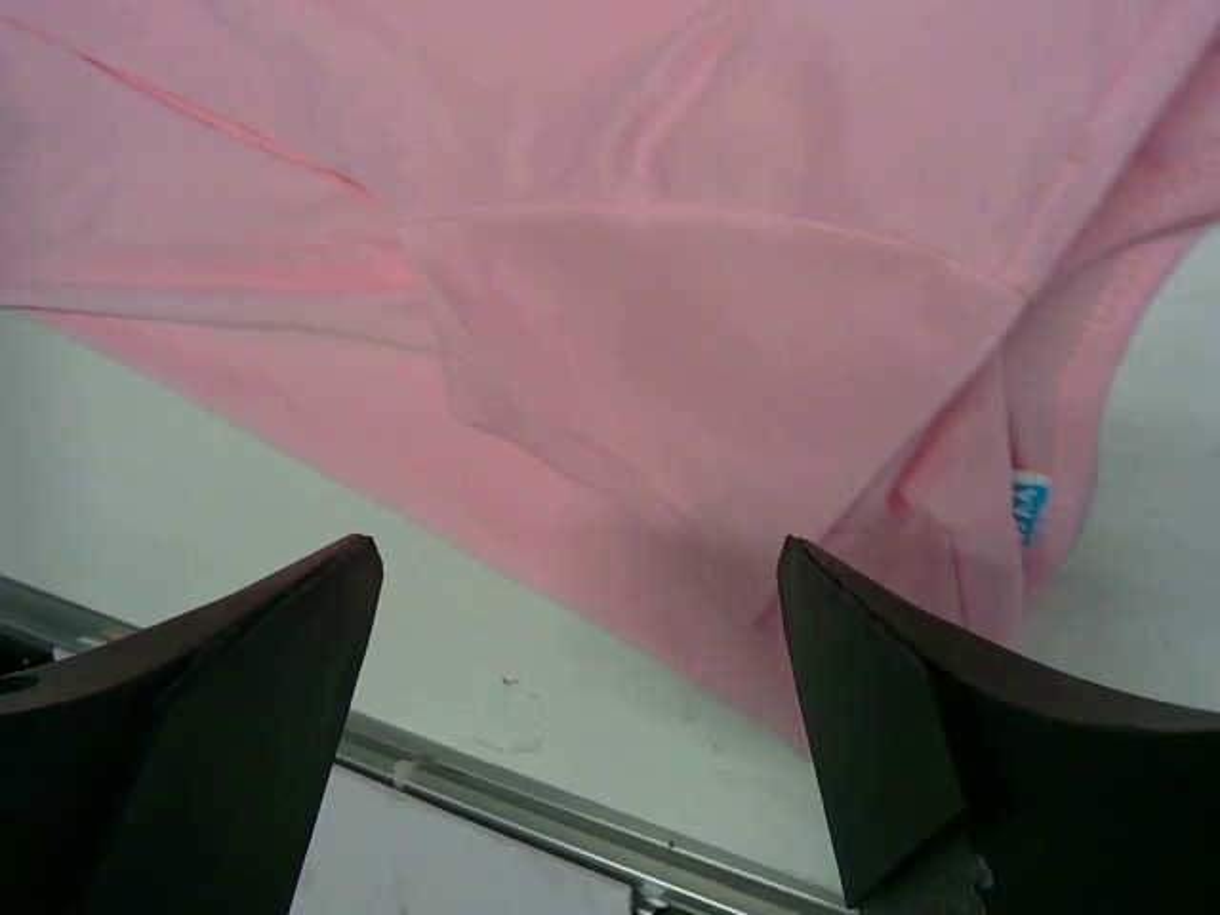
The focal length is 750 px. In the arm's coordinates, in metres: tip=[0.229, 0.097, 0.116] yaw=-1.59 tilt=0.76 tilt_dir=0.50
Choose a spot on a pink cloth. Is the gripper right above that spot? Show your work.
Pink cloth: pixel (637, 290)
Spot straight below the gripper: (728, 451)
Error right in the image ≈ -0.032 m
Error up in the image ≈ 0.049 m
Image right, in the arm's axes = (cos(yaw), sin(yaw)) = (cos(-1.59), sin(-1.59)) = (-0.019, -1.000)
Image up, in the arm's axes = (-sin(yaw), cos(yaw)) = (1.000, -0.019)
Move = error right × image right + error up × image up = -0.032 × (-0.019, -1.000) + 0.049 × (1.000, -0.019) = (0.050, 0.031) m
Goal = tip + move = (0.229, 0.097) + (0.050, 0.031) = (0.279, 0.128) m
Distance to move = √(0.050² + 0.031²) = 0.059 m
Lined up (within 0.02 m)? 0.059 ≥ 0.02, so no
